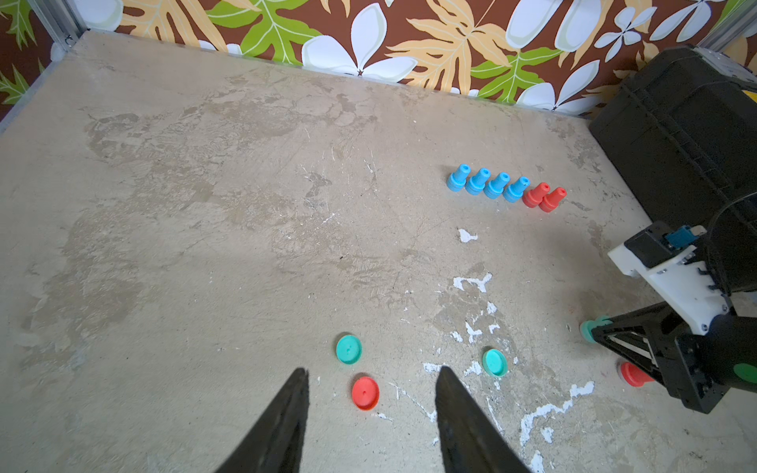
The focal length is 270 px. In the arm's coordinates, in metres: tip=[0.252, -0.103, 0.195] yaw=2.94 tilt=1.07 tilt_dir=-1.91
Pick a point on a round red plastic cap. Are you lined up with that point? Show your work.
Round red plastic cap: pixel (366, 386)
Spot straight below the gripper: (326, 405)
Error right in the image ≈ 0.037 m
Error up in the image ≈ 0.015 m
Image right, in the arm's axes = (cos(yaw), sin(yaw)) = (cos(2.94), sin(2.94)) = (-0.980, 0.200)
Image up, in the arm's axes = (-sin(yaw), cos(yaw)) = (-0.200, -0.980)
Move = error right * image right + error up * image up = 0.037 * (-0.980, 0.200) + 0.015 * (-0.200, -0.980) = (-0.039, -0.007) m
Goal = tip + move = (0.252, -0.103) + (-0.039, -0.007) = (0.213, -0.110) m
Length of the move = sqrt((-0.039)^2 + (-0.007)^2) = 0.040 m
Lined up (within 0.02 m)? 0.040 >= 0.02, so no
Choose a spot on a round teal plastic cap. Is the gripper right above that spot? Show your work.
Round teal plastic cap: pixel (348, 347)
Spot straight below the gripper: (326, 405)
Error right in the image ≈ 0.017 m
Error up in the image ≈ 0.047 m
Image right, in the arm's axes = (cos(yaw), sin(yaw)) = (cos(2.94), sin(2.94)) = (-0.980, 0.200)
Image up, in the arm's axes = (-sin(yaw), cos(yaw)) = (-0.200, -0.980)
Move = error right * image right + error up * image up = 0.017 * (-0.980, 0.200) + 0.047 * (-0.200, -0.980) = (-0.026, -0.043) m
Goal = tip + move = (0.252, -0.103) + (-0.026, -0.043) = (0.226, -0.146) m
Length of the move = sqrt((-0.026)^2 + (-0.043)^2) = 0.050 m
Lined up (within 0.02 m)? 0.050 >= 0.02, so no
